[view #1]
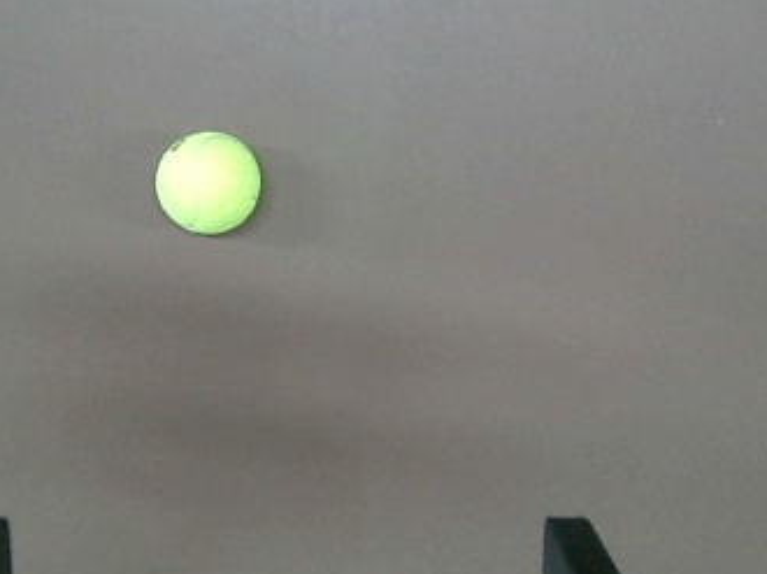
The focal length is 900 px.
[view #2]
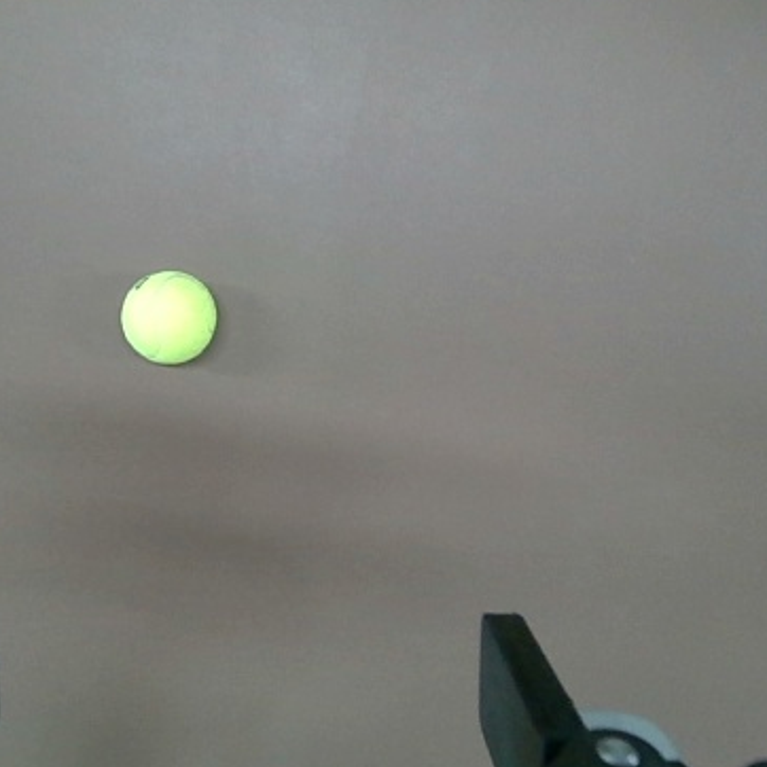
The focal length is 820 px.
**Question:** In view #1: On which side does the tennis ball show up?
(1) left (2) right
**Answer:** (1) left

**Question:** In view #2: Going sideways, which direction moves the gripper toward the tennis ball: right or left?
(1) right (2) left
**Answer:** (2) left

